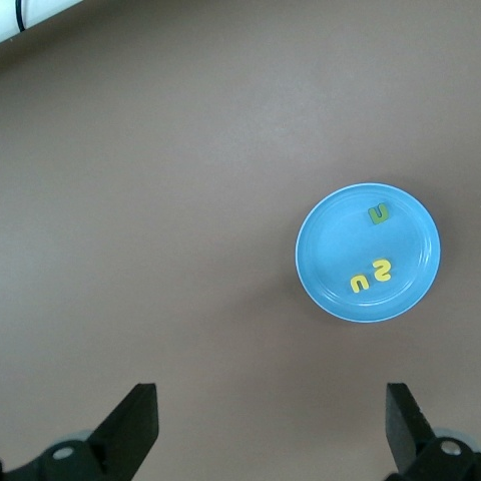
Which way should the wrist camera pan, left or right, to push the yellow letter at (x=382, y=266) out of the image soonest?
left
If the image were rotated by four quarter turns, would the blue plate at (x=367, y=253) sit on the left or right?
right
